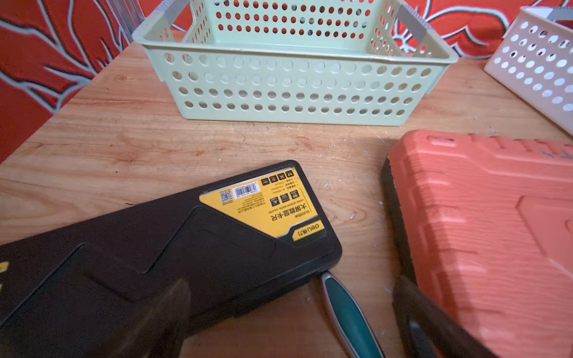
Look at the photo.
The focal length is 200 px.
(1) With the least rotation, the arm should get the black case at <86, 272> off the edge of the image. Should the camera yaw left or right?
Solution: right
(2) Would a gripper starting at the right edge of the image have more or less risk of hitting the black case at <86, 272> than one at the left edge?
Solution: less
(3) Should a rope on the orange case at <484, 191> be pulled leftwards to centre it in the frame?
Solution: yes
